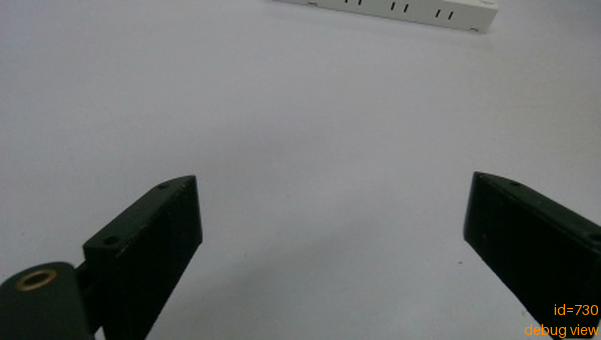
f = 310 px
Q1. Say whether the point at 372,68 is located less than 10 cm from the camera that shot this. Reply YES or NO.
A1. NO

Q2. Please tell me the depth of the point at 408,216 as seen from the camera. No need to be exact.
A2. About 16 cm

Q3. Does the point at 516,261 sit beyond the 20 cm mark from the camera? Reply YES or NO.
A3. NO

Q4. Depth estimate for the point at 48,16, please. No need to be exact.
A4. About 23 cm

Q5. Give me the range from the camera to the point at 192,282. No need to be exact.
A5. About 13 cm

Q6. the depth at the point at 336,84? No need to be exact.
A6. About 22 cm

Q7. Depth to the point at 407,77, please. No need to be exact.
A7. About 24 cm

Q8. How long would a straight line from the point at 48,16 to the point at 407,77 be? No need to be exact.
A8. About 27 cm

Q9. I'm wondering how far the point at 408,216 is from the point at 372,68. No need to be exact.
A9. About 13 cm

